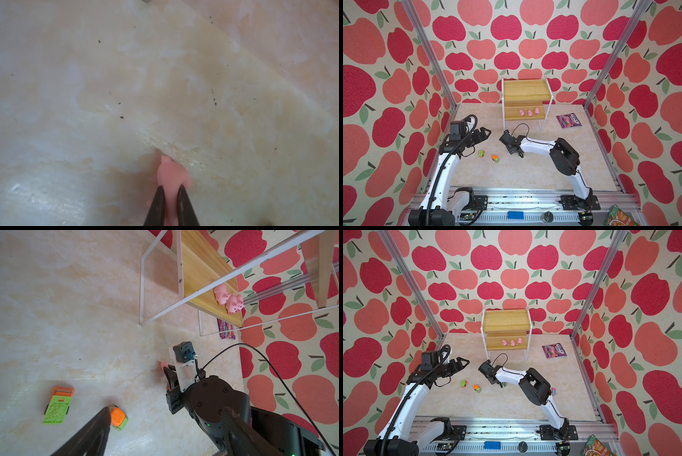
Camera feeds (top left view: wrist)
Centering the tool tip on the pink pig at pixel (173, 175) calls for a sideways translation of 0.3 cm right.
